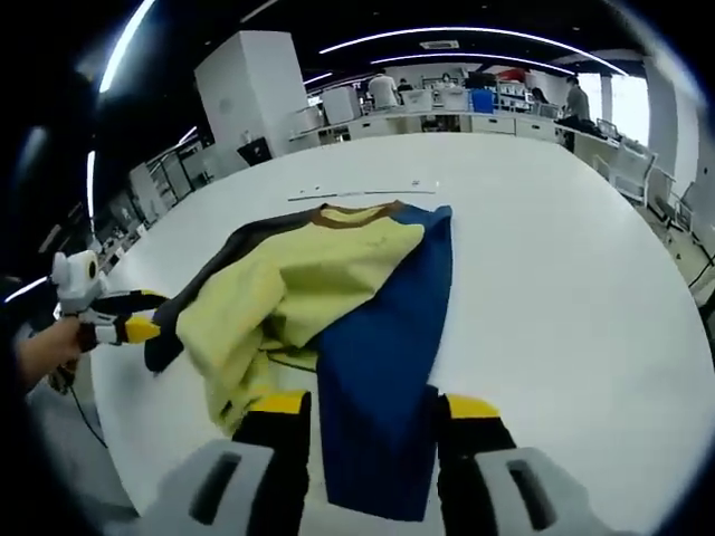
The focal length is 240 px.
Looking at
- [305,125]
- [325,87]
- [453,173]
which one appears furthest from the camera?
[325,87]

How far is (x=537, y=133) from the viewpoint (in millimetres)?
1334

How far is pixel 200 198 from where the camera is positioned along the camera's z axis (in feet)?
3.141

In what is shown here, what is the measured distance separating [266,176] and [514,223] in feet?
2.623

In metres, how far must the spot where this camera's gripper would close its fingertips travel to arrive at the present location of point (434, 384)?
0.033

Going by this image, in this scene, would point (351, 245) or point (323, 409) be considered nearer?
point (323, 409)

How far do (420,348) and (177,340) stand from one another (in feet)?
0.894

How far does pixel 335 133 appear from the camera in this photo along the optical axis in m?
3.078

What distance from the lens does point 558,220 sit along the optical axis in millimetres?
234

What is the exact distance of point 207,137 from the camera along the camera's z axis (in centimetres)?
225.8

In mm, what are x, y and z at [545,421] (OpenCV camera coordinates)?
(110, 85, 97)

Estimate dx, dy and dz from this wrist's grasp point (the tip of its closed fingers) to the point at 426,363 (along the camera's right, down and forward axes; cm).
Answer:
(2.4, -0.6, 1.3)

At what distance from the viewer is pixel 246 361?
0.137 m

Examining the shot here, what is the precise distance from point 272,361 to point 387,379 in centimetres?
9.7

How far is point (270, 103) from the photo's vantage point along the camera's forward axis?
1.991 m

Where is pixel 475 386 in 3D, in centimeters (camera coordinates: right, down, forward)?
(6.8, 6.5, 13.0)

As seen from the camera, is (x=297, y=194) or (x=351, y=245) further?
(x=297, y=194)

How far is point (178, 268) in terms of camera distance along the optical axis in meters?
0.367

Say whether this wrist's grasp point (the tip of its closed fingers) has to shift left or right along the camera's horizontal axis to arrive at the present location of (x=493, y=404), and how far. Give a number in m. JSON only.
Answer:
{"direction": "right", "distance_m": 0.065}

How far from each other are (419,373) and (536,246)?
0.639 ft

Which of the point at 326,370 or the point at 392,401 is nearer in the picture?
the point at 392,401

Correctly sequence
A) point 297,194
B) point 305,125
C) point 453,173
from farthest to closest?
point 305,125, point 297,194, point 453,173

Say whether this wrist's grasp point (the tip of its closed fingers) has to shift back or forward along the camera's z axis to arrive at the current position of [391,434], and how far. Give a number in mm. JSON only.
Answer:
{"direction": "back", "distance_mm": 23}

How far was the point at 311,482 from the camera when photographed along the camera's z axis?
0.332 ft

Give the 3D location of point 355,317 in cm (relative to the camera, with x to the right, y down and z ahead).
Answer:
(-1.0, 2.3, 17.1)

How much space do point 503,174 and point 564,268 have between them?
0.899 ft

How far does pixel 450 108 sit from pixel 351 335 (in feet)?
7.767
